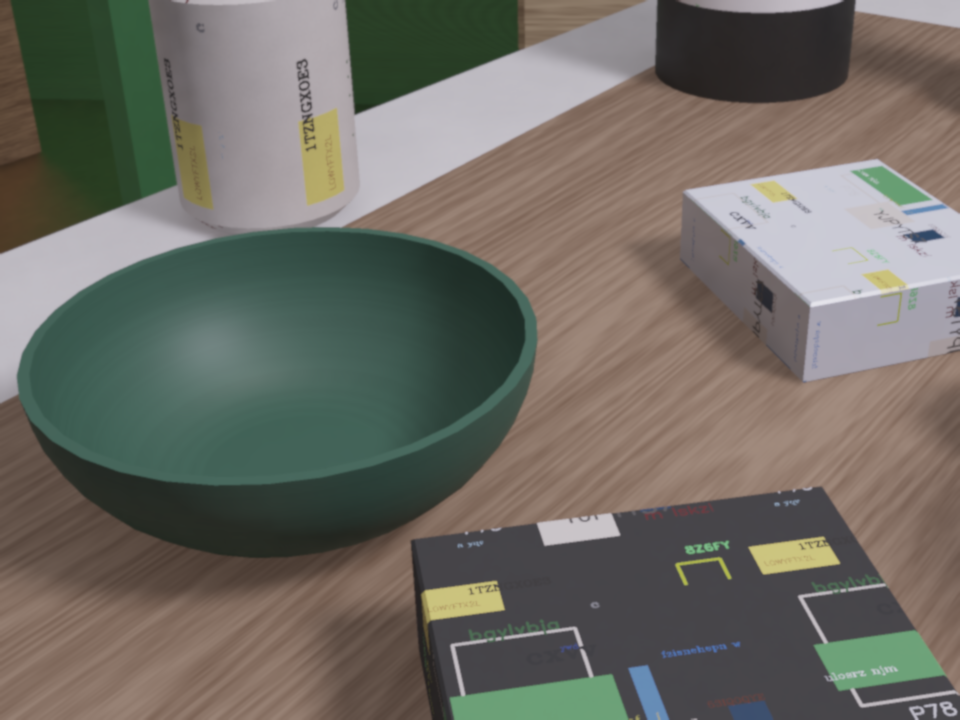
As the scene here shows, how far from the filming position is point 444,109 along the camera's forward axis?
0.611 metres

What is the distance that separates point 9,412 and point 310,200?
140mm

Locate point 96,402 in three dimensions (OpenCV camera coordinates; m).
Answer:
(-0.102, 0.011, 0.367)

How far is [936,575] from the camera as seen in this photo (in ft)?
1.073

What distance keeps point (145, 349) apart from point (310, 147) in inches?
5.04

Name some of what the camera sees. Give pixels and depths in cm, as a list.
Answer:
- box [831, 265]: 40.9 cm

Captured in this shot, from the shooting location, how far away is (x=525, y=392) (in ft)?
1.098

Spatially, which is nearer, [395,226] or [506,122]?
[395,226]

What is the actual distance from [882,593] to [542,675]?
71 millimetres

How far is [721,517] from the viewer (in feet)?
0.973

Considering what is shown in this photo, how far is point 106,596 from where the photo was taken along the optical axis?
0.331m

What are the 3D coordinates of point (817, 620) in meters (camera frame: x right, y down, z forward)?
(0.065, 0.050, 0.267)

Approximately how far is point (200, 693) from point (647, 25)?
49.4 centimetres

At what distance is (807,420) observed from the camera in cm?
38.6

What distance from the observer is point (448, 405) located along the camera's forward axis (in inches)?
14.94

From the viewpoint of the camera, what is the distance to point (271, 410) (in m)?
0.392

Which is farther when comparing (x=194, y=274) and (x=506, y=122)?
(x=506, y=122)

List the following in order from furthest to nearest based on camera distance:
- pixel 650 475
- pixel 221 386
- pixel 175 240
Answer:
pixel 175 240, pixel 221 386, pixel 650 475
